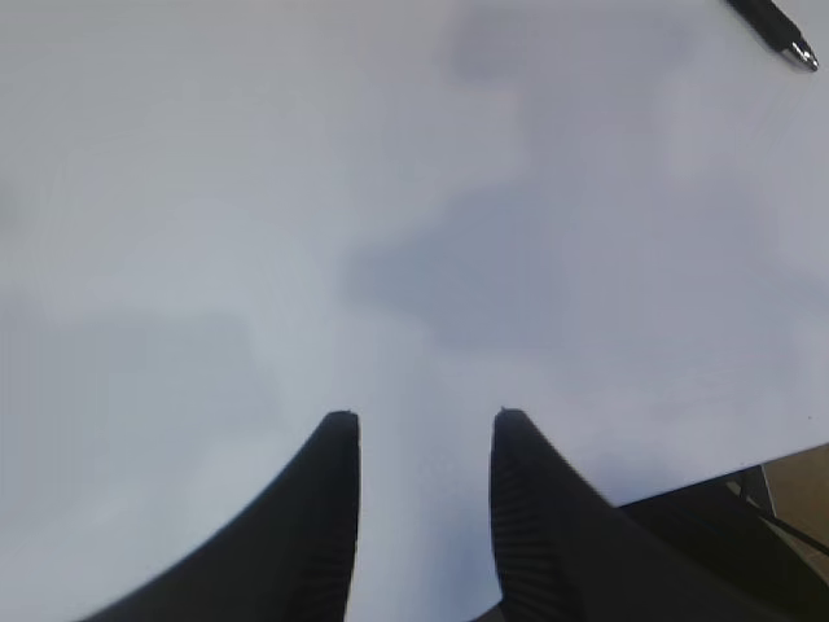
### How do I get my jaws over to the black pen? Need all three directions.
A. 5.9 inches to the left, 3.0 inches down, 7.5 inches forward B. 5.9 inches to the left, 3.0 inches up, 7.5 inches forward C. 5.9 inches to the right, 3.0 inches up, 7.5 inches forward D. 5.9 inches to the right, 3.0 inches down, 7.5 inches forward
C.

